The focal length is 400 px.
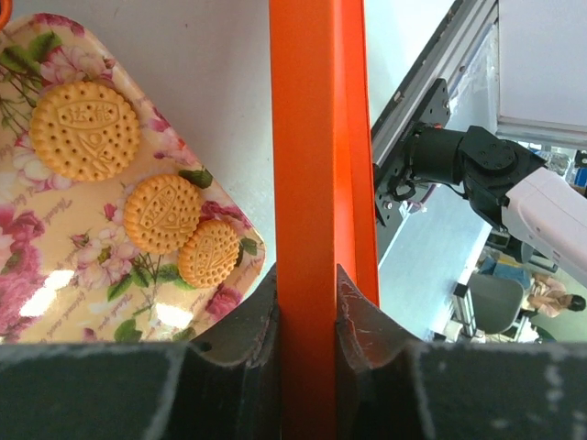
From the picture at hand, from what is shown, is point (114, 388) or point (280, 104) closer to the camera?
point (114, 388)

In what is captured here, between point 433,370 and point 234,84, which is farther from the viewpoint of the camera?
point 234,84

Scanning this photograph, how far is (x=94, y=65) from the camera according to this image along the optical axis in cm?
18.9

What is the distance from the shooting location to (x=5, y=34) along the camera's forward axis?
0.160m

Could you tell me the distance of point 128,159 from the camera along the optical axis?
0.689ft

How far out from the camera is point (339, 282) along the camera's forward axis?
11.5 cm

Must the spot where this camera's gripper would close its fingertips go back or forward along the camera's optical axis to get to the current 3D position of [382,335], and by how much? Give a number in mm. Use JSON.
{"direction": "back", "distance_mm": 72}

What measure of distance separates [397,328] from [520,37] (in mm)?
702

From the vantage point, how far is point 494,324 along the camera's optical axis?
6.090ft

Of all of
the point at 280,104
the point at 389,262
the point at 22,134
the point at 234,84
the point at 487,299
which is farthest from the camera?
the point at 487,299

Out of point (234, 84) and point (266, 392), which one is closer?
point (266, 392)

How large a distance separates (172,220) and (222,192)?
3.8 cm

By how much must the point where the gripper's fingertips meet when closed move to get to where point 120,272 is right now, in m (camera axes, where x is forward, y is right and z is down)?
(0.086, -0.107, 0.013)

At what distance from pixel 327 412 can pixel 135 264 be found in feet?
0.596

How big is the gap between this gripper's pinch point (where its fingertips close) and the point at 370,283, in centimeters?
14.8

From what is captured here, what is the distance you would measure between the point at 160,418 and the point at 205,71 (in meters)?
0.245

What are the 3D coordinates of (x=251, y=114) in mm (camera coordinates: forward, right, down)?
(285, -30, -76)

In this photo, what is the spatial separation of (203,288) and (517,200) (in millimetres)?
298

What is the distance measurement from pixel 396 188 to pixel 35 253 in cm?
37.3

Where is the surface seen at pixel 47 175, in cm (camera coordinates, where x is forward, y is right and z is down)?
(19.3, -11.8, -2.1)

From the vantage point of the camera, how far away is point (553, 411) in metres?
0.029

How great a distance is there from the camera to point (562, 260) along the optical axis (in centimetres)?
34.0

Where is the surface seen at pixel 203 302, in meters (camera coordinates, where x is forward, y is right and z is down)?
(0.293, -0.066, 0.060)

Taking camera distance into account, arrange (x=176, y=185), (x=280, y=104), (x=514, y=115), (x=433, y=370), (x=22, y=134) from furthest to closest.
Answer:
(x=514, y=115), (x=176, y=185), (x=22, y=134), (x=280, y=104), (x=433, y=370)

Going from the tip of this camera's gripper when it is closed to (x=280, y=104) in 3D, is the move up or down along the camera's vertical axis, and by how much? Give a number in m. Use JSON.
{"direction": "up", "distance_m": 0.044}

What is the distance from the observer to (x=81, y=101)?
7.33 inches

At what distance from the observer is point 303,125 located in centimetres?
8.6
